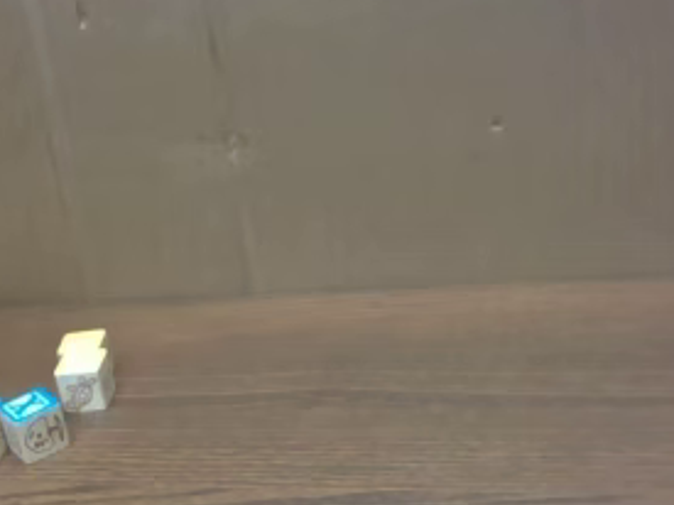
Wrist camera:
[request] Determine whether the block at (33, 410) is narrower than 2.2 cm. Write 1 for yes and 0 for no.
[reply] 0
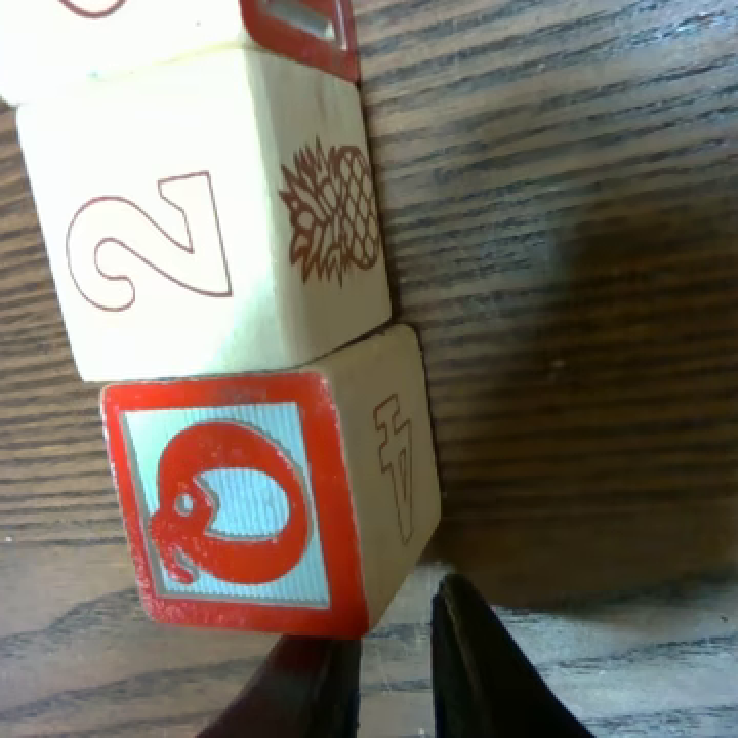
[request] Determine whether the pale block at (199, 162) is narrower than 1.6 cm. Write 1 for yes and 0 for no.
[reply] 0
